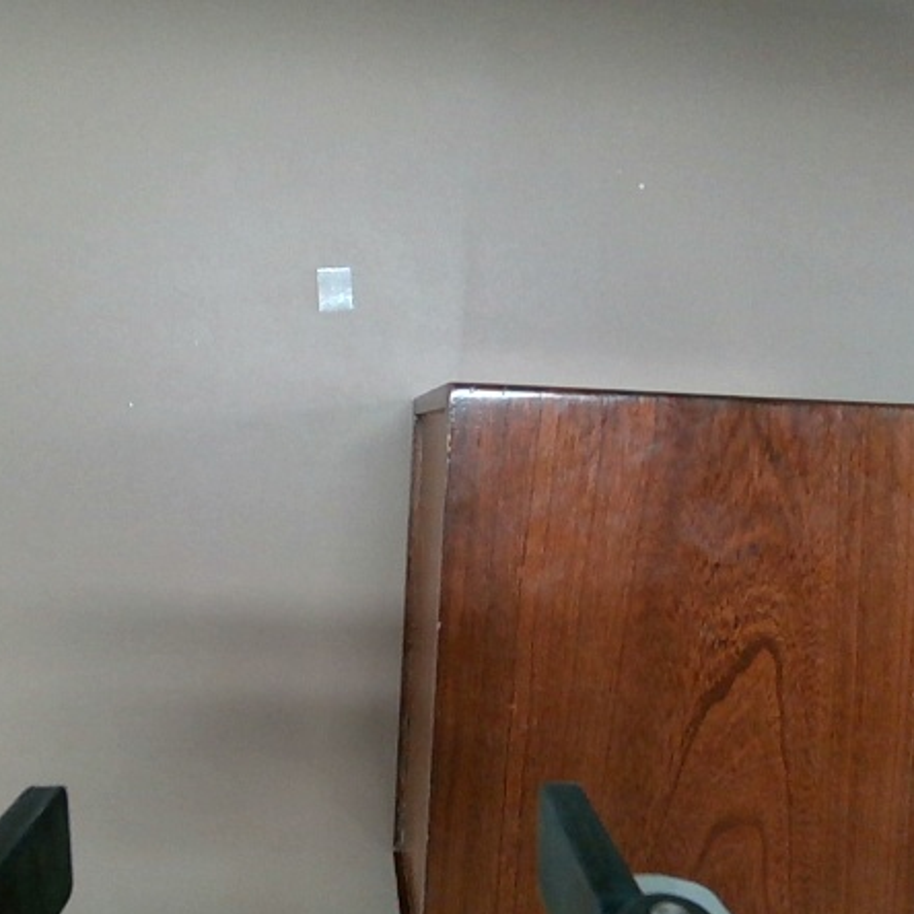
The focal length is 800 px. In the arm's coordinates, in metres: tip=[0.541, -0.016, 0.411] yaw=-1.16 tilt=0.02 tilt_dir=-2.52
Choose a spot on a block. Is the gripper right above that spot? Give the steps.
Block: pixel (688, 606)
Going straight down, the gripper lands at: (337, 524)
Gap right in the picture ~ 0.169 m
Gap up in the picture ~ -0.013 m
Picture right, in the arm's axes = (cos(yaw), sin(yaw)) = (cos(-1.16), sin(-1.16)) = (0.399, -0.917)
Picture up, in the arm's axes = (-sin(yaw), cos(yaw)) = (0.917, 0.399)
Move = gap right * picture right + gap up * picture up = 0.169 * (0.399, -0.917) + (-0.013) * (0.917, 0.399) = (0.056, -0.160) m
Goal = tip + move = (0.541, -0.016) + (0.056, -0.160) = (0.597, -0.176) m
Length of the move = sqrt(0.056**2 + (-0.160)**2) = 0.170 m
Lined up (within 0.02 m)? 0.170 >= 0.02, so no
